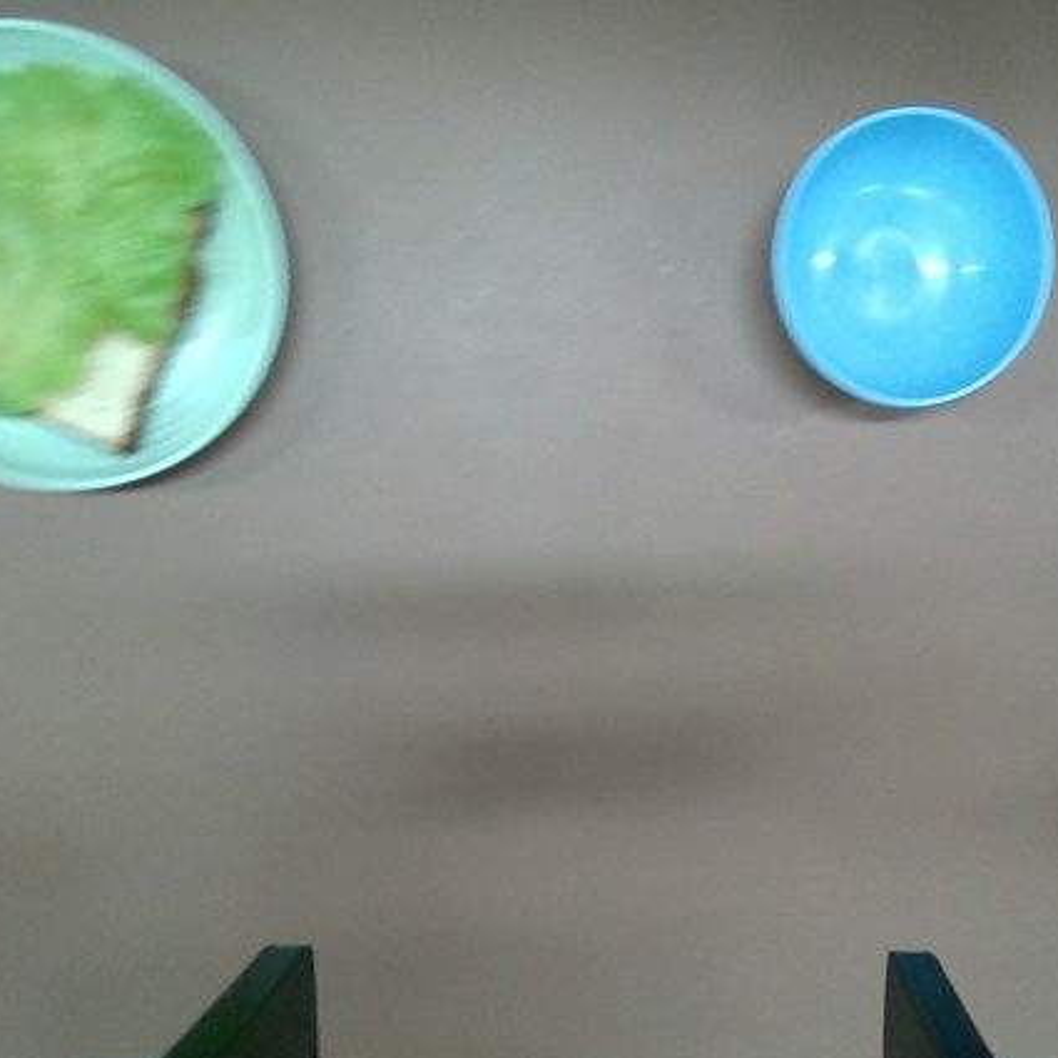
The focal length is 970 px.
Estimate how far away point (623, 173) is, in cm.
47.7
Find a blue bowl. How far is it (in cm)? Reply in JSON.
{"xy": [914, 237], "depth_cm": 49.4}
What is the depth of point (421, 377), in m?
0.481
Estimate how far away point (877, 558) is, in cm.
52.7
